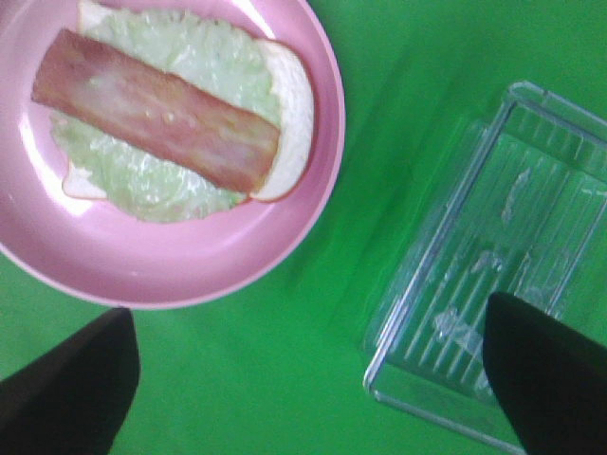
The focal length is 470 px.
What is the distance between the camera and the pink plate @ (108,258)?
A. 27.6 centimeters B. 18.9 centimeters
A.
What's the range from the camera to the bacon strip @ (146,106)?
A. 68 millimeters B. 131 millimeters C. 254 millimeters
C.
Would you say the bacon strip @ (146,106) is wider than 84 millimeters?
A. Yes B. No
B.
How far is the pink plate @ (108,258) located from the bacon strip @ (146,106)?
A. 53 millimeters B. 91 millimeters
B.
